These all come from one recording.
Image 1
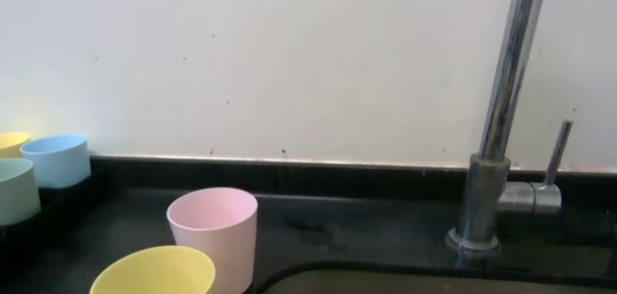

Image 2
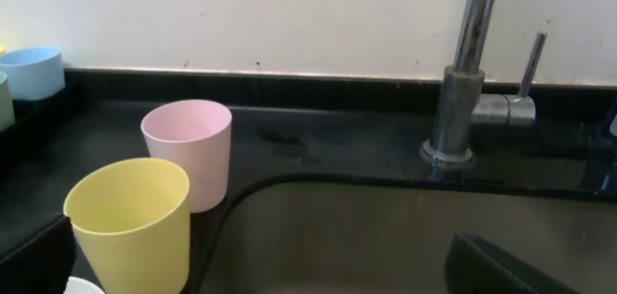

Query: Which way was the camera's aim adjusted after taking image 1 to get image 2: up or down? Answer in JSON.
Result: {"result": "down"}
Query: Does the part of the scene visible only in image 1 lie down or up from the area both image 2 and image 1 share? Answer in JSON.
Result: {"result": "up"}
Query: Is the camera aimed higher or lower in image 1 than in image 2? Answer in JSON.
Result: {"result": "higher"}
